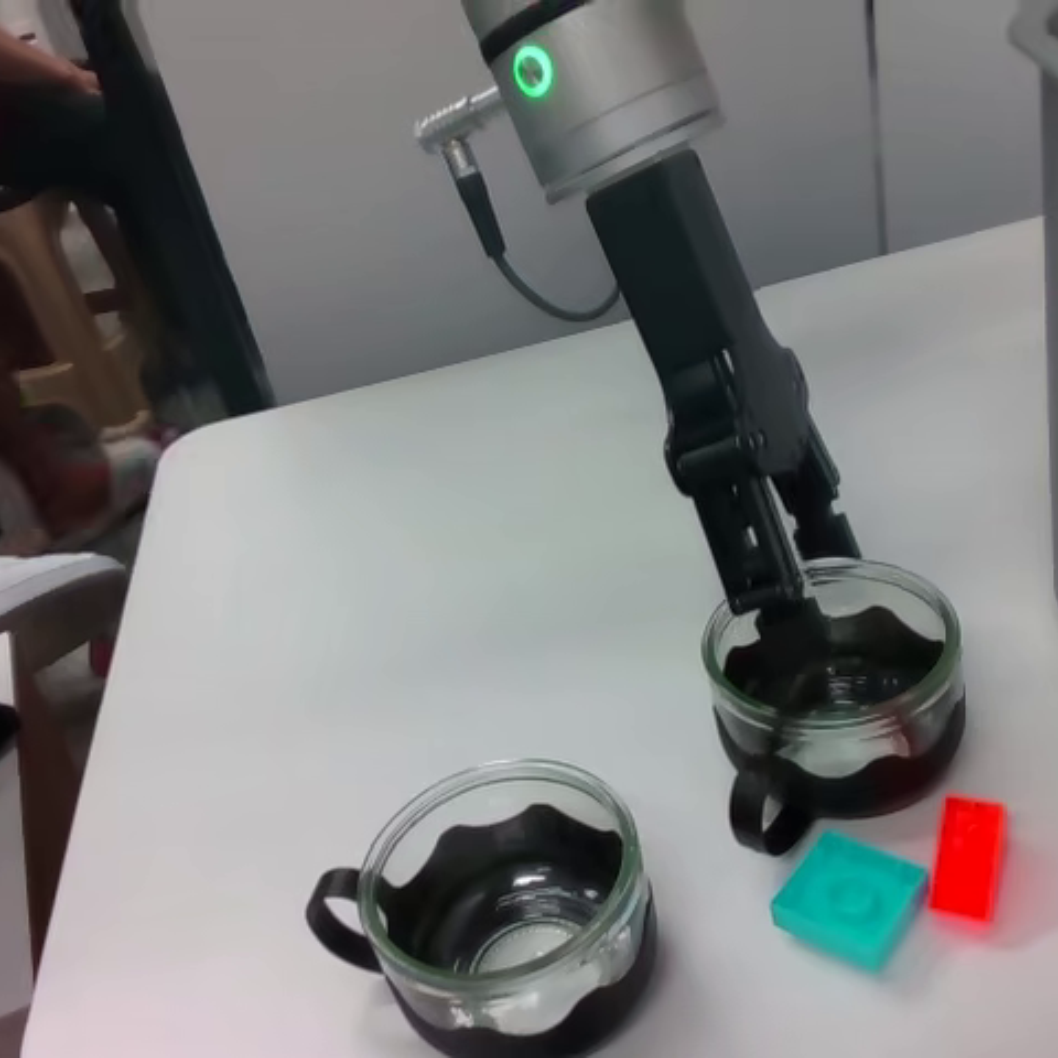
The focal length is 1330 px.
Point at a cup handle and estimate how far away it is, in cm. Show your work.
Pixel: (761, 783)
Endpoints: (734, 833), (788, 791)
Span in pixels = sqrt((788 - 734)^2 + (833 - 791)^2) = 68 px
Actual span: about 2.0 cm
Depth = focal length * actual span / span in pixels = 1330 * 2.0 / 68 = 39.1 cm
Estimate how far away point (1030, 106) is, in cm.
75.5
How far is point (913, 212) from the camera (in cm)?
78.6
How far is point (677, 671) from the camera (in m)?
0.466
